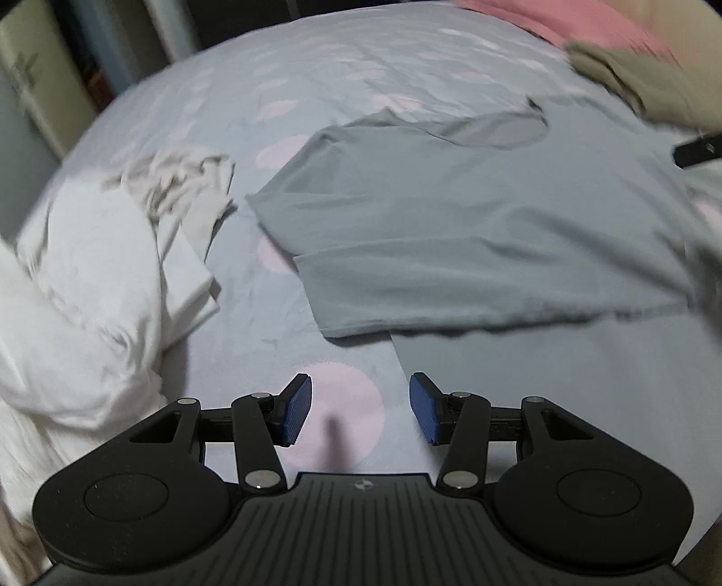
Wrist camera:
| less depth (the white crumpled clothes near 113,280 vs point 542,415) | Point 542,415. |
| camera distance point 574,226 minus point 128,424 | 7.3 cm. |
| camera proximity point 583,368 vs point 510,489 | Point 510,489. |
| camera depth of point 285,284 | 25.2 cm. |
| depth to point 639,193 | 26.4 cm. |
